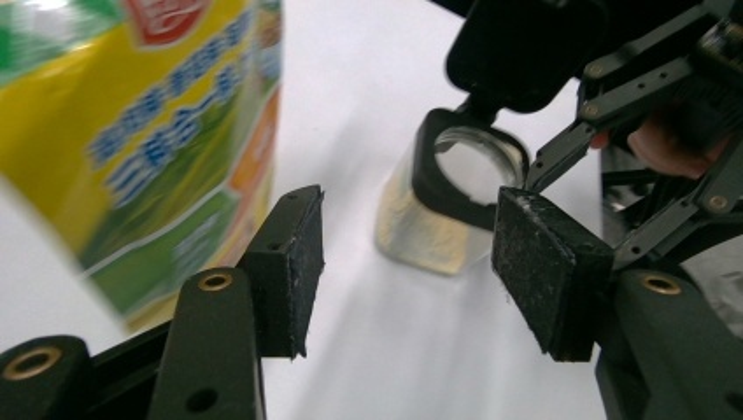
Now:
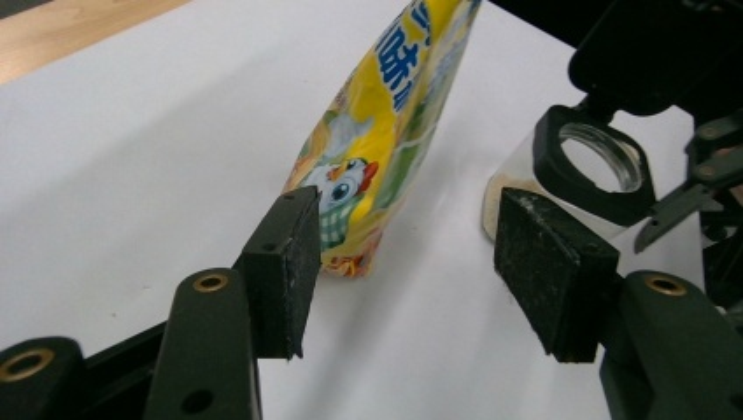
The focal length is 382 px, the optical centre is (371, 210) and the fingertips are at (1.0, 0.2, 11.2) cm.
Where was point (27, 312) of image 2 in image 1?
out of view
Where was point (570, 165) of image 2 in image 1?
[444, 178]
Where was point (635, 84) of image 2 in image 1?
[514, 81]
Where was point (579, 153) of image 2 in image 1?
[464, 157]
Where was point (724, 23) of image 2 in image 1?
[585, 15]
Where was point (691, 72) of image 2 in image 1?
[563, 68]
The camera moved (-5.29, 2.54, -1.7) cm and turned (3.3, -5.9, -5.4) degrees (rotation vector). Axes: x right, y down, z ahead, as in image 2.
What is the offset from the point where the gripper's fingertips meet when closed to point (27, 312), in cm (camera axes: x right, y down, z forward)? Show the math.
In image 1: out of view, so can't triangulate
Depth ≈ 17.6 cm
Right of the camera ≈ -16.0 cm
Down from the camera ≈ 4.8 cm
From the fingertips = (right, down, depth) - fingertips = (-16.0, 4.8, 17.6) - (1.0, 0.2, 11.2) = (-17.0, 4.6, 6.4) cm
Between the fingers? no
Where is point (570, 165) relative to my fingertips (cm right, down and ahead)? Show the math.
In image 1: (444, 178)
Lens distortion: small
With the camera's turn undone = (444, 178) rotated by (-3.3, 5.9, 5.4) degrees = (487, 209)
Disparity in x = 487 - 570 = -83 px
Pixels from centre = 487 - 371 = 116 px
Depth = (focal length * move right - pixels from centre * move ahead) / disparity = (382 * (-5.29) - 116 * (-1.7)) / (-83) = (-2020.78 - (-197.2)) / (-83) = -1823.58 / (-83) = 22.0 cm
Right of the camera = (x - centre x) * depth / focal length = (570 - 371) * 22.0 / 382 = 11.5 cm
Down from the camera = (y - centre y) * depth / focal length = (165 - 210) * 22.0 / 382 = -2.6 cm
From the fingertips = (right, down, depth) - fingertips = (11.5, -2.6, 22.0) - (1.0, 0.2, 11.2) = (10.5, -2.8, 10.8) cm
Between the fingers? no
